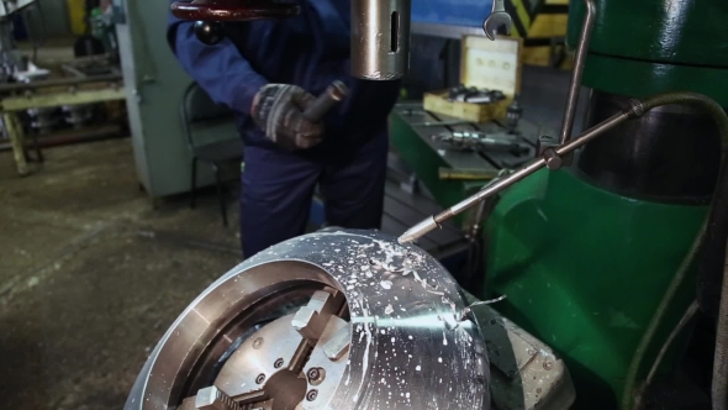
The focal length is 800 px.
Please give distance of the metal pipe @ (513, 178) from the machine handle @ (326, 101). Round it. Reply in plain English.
The distance is about 0.7 m.
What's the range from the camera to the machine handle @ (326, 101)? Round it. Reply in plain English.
Somewhere near 1.9 m.
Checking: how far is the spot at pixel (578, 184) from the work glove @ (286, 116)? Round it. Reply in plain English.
Looks like 0.8 m.
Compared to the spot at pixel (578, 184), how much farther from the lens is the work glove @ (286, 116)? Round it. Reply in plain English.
That's about 0.4 m.
